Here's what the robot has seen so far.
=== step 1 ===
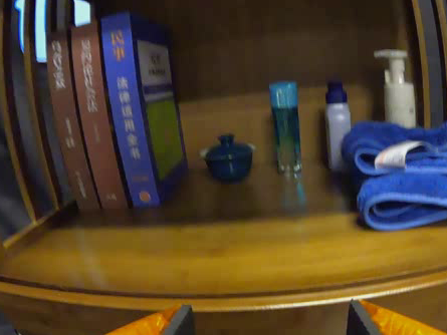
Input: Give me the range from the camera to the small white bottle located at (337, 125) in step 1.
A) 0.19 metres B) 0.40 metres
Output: B)
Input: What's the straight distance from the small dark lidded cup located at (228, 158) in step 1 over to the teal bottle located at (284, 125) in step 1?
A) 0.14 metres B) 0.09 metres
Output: B)
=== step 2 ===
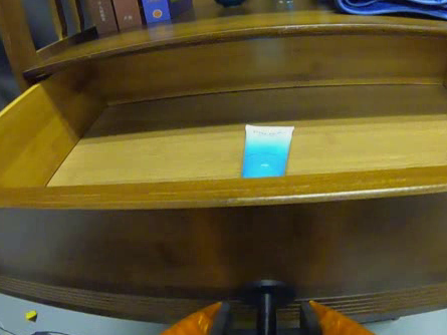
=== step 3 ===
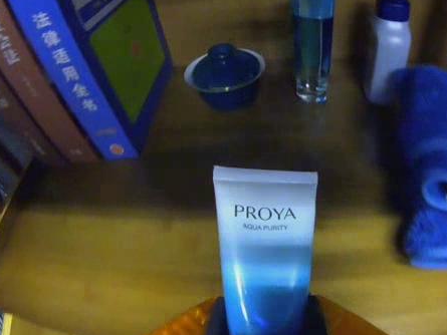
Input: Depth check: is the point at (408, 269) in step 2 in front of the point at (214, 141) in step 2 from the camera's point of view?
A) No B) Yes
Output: B)
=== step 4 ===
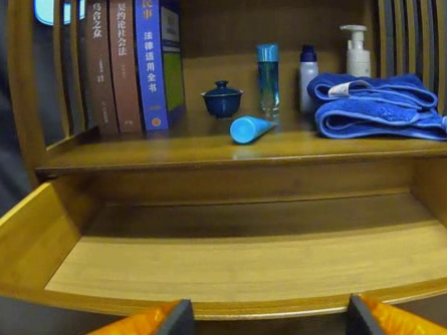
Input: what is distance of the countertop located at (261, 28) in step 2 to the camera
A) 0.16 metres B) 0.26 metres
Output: B)
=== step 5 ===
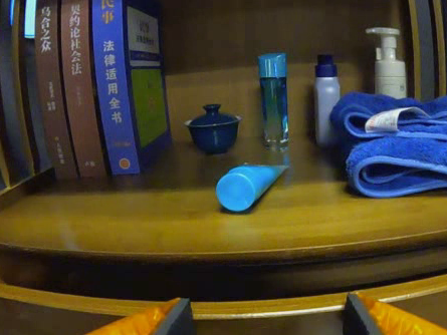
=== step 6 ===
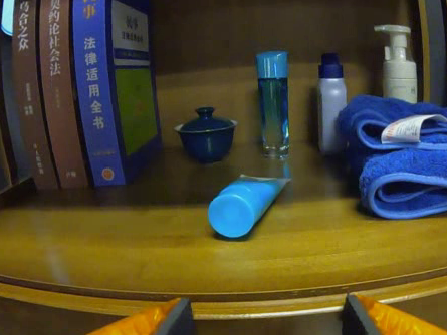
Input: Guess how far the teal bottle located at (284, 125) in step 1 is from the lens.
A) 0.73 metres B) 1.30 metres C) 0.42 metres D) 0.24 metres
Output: C)
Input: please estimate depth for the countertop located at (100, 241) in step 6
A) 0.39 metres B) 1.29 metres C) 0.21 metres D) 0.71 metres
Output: C)
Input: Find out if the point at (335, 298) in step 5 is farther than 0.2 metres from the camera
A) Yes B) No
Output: B)
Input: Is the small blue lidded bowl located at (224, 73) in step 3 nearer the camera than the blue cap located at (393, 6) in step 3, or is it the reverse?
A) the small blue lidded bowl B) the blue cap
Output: B)
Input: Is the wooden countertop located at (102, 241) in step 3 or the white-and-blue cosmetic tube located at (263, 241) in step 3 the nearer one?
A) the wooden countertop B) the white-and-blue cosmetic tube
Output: B)
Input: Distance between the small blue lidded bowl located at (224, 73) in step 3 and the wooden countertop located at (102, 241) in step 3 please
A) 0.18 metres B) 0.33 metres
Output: A)
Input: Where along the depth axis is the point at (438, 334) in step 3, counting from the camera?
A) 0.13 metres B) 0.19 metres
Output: A)
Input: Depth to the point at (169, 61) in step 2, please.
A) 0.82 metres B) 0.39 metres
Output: B)
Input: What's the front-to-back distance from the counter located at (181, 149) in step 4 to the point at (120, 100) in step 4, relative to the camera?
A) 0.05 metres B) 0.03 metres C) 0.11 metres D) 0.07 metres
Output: C)
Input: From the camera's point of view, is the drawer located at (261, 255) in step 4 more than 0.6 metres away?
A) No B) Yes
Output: A)
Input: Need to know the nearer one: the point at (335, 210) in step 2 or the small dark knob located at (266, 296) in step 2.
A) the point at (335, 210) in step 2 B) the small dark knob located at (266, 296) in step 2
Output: A)
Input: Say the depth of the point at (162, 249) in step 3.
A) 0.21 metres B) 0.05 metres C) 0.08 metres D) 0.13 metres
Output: A)
